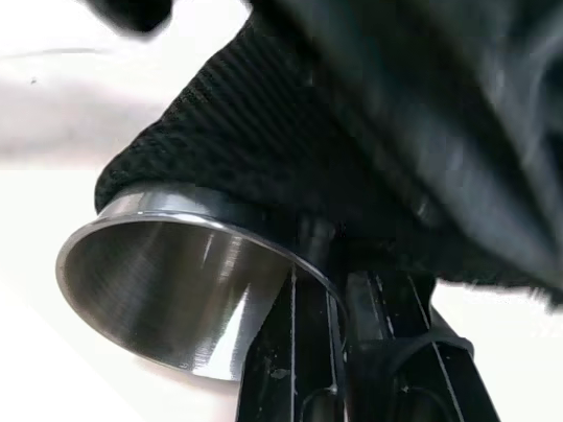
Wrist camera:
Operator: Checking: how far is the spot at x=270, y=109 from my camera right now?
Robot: Looks like 7.2cm.
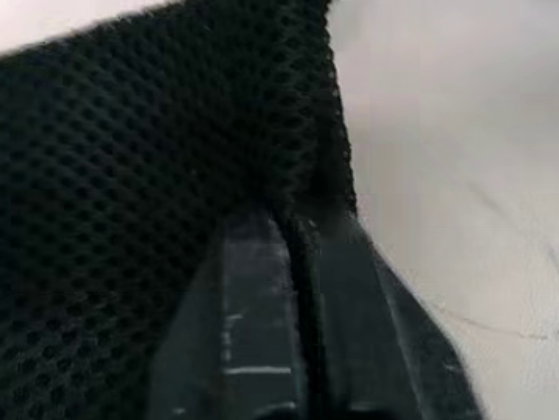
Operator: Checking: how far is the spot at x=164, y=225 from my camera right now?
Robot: Looks like 9.4cm.
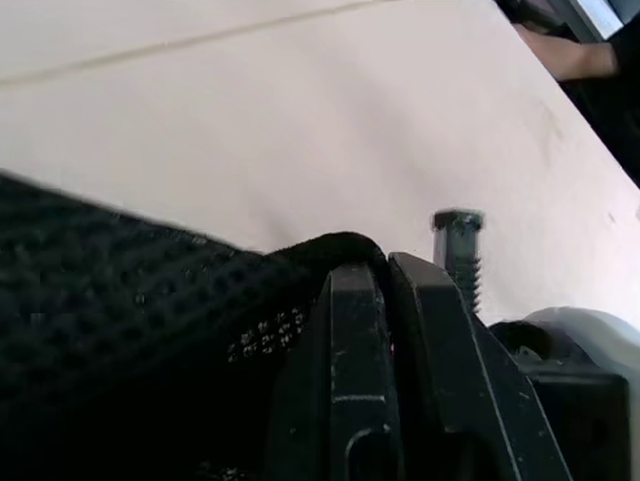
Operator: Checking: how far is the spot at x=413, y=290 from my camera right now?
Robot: Looks like 7.6cm.
